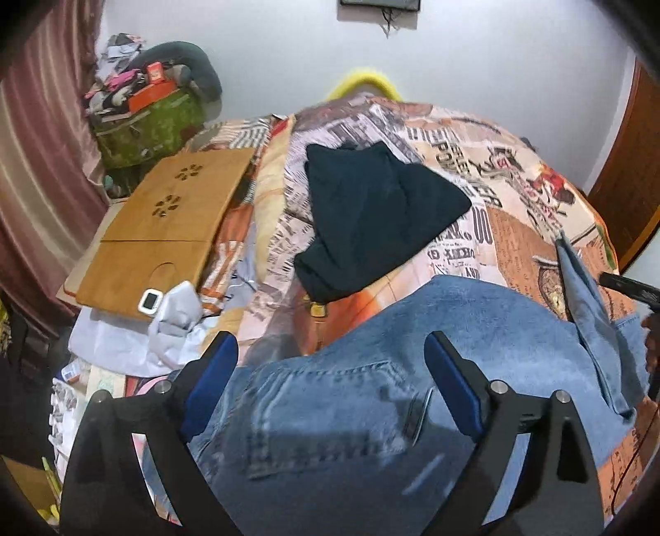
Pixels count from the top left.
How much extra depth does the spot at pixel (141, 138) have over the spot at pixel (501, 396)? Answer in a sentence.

Behind the spot at pixel (501, 396), at a greater camera distance, sits the spot at pixel (141, 138), by 33.8 inches.

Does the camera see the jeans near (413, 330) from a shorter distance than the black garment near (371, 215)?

Yes

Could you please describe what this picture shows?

Two dark gripper jaws reach towards a pair of blue jeans, with a dark folded garment lying beyond them on a patterned bedspread.

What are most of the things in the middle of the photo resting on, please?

A bed with a patterned cover

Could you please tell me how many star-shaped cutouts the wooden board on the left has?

The cutouts are flower-shaped; there are two.

